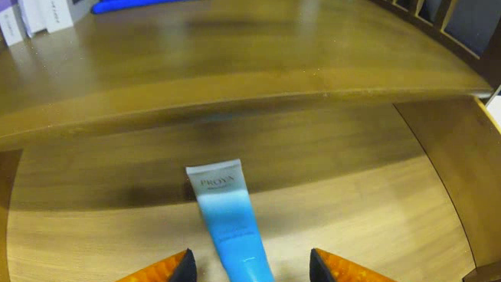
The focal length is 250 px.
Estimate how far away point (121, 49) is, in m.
0.143
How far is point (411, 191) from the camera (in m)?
0.214
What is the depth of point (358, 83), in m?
0.128
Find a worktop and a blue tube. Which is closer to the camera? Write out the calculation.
Worktop: pixel (214, 55), depth ≈ 13.7 cm
Blue tube: pixel (230, 224), depth ≈ 16.8 cm
Depths: 13.7 < 16.8
Closer to the camera: worktop
